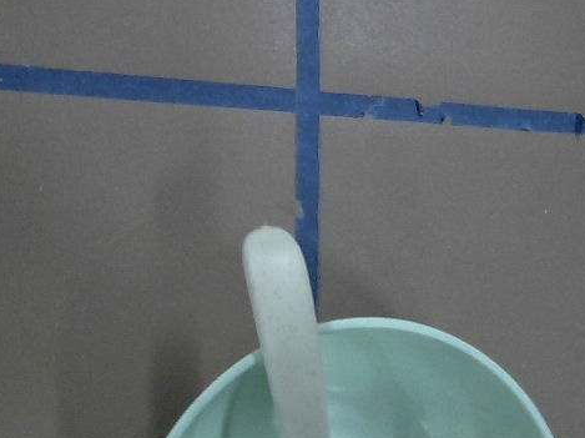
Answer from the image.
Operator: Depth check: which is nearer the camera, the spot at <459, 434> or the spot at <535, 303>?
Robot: spot at <459, 434>
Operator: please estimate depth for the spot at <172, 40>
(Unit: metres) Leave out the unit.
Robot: 0.223
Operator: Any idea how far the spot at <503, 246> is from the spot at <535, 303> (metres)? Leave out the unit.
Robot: 0.028
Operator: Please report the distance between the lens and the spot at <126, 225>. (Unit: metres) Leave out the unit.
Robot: 0.212
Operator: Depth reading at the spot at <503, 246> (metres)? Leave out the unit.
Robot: 0.244
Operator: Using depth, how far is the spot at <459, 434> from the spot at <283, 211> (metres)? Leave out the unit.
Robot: 0.102
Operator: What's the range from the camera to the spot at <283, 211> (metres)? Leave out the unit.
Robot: 0.225
